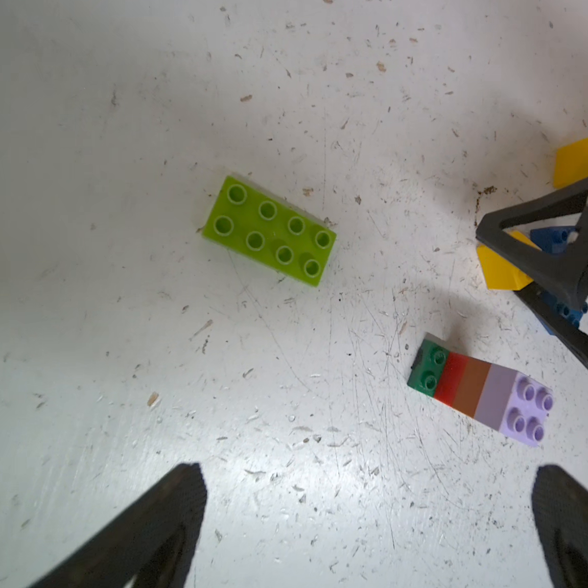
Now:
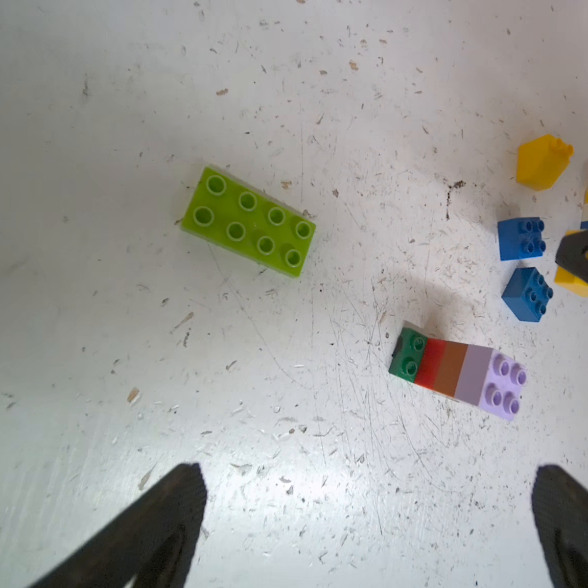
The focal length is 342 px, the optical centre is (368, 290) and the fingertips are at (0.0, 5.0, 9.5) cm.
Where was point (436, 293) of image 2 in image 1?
[460, 304]
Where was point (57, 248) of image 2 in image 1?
[84, 254]
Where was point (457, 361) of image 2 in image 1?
[478, 379]
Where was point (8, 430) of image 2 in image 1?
[38, 429]
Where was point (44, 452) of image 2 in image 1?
[70, 450]
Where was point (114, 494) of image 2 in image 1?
[133, 494]
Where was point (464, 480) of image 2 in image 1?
[483, 498]
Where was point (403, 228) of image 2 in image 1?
[428, 236]
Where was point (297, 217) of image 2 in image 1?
[317, 226]
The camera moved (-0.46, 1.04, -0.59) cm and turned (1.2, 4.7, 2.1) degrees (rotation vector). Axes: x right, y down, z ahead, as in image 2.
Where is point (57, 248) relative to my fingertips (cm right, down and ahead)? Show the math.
Match in image 1: (84, 254)
Lens distortion: small
With the camera's turn undone = (84, 254) rotated by (-1.2, -4.7, -2.1) degrees = (32, 270)
Disparity in x = 32 - 57 = -25 px
Pixels from centre = 32 - 368 = -336 px
Depth = (focal length * move right - pixels from centre * move ahead) / disparity = (342 * (-0.46) - (-336) * (-0.59)) / (-25) = (-157.32 - 198.24) / (-25) = -355.56 / (-25) = 14.2 cm
Right of the camera = (x - centre x) * depth / focal length = (57 - 368) * 14.2 / 342 = -12.9 cm
Down from the camera = (y - centre y) * depth / focal length = (248 - 290) * 14.2 / 342 = -1.7 cm
Offset = (right, down, depth) - fingertips = (-12.9, -1.7, 14.2) - (0.0, 5.0, 9.5) = (-12.9, -6.7, 4.7) cm
Between the fingers? no
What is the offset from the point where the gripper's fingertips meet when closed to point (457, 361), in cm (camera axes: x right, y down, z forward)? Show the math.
Match in image 1: (478, 379)
Lens distortion: small
With the camera's turn undone = (478, 379) rotated by (-1.2, -4.7, -2.1) degrees = (452, 381)
Disparity in y = 381 - 361 = 20 px
Pixels from centre = 381 - 290 = 91 px
Depth = (focal length * move down - pixels from centre * move ahead) / disparity = (342 * 1.04 - 91 * (-0.59)) / 20 = (355.68 - (-53.69)) / 20 = 409.37 / 20 = 20.5 cm
Right of the camera ≈ 5.3 cm
Down from the camera ≈ 3.9 cm
Offset = (right, down, depth) - fingertips = (5.3, 3.9, 20.5) - (0.0, 5.0, 9.5) = (5.3, -1.1, 11.0) cm
Between the fingers? no
